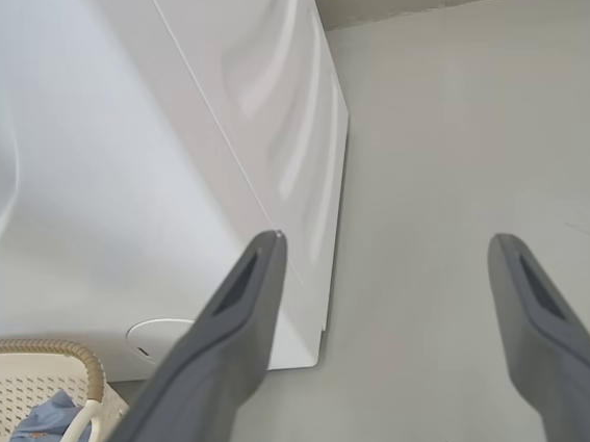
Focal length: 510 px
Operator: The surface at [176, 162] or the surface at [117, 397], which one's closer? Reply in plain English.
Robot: The surface at [176, 162] sits closer.
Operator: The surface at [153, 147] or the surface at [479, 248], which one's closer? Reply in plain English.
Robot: The surface at [153, 147] sits closer.
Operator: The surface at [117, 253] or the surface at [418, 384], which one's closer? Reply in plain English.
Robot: The surface at [117, 253] sits closer.
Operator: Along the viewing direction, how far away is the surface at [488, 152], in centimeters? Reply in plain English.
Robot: Somewhere near 64.4 centimeters.
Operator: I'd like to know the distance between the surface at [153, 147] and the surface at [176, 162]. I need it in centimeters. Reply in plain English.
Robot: About 1.6 centimeters, straight-line.
